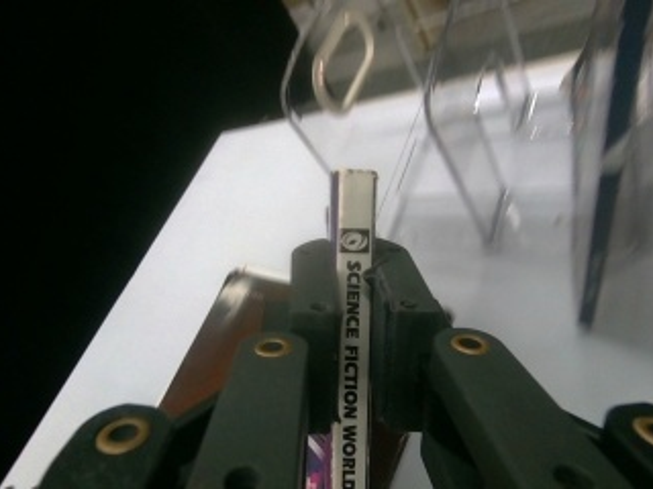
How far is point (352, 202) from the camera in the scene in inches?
3.73

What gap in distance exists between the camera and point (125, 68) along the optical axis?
129.5cm

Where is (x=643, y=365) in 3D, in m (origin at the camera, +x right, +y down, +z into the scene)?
(0.146, 0.056, 0.210)

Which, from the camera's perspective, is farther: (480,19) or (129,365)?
(129,365)

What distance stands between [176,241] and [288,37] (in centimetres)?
110.5

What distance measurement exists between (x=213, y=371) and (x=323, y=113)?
214mm

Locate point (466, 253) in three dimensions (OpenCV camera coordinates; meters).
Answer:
(0.090, 0.006, 0.293)

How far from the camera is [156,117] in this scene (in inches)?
54.48

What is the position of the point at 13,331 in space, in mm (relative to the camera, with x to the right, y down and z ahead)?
(-732, 203, 997)

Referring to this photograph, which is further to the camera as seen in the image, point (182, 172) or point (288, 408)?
point (182, 172)

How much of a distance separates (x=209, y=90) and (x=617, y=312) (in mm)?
1553

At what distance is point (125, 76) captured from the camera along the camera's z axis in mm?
1296

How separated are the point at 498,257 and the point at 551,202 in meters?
0.047

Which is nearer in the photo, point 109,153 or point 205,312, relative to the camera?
point 205,312

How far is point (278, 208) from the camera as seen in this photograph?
0.436 meters

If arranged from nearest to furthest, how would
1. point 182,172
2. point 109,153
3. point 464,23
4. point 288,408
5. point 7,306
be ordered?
point 288,408 < point 464,23 < point 7,306 < point 109,153 < point 182,172

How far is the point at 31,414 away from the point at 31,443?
2.537 ft

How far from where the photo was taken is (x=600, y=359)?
220 millimetres

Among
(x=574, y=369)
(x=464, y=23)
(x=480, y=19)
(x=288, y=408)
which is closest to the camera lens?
(x=288, y=408)

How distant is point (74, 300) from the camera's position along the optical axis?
1.133m

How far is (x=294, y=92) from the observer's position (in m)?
0.254

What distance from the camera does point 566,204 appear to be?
10.85 inches

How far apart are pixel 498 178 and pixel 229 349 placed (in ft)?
0.772
